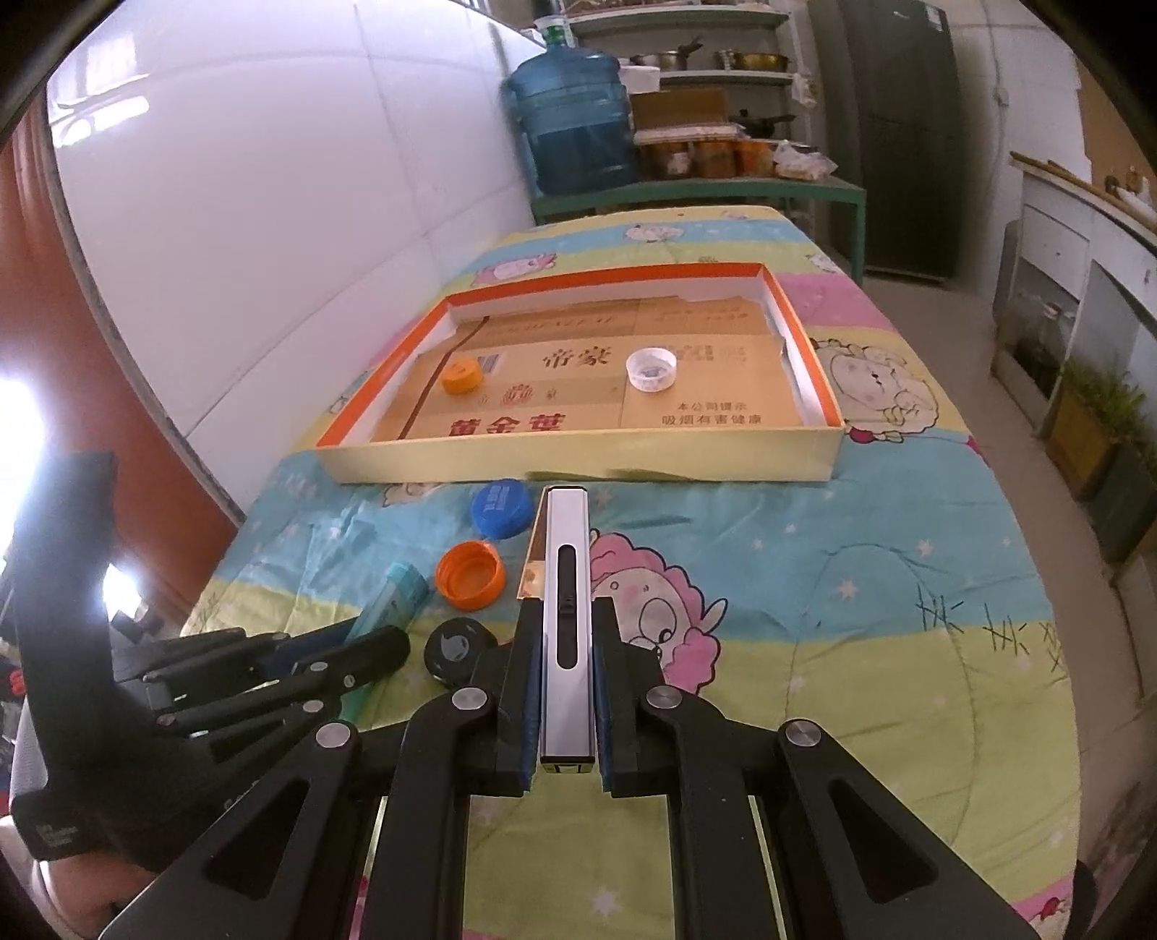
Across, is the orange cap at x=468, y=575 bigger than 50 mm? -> No.
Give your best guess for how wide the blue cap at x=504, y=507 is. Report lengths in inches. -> 1.2 in.
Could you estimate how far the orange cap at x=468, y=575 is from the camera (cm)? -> 19.7 cm.
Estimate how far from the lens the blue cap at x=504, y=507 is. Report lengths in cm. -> 20.9 cm.
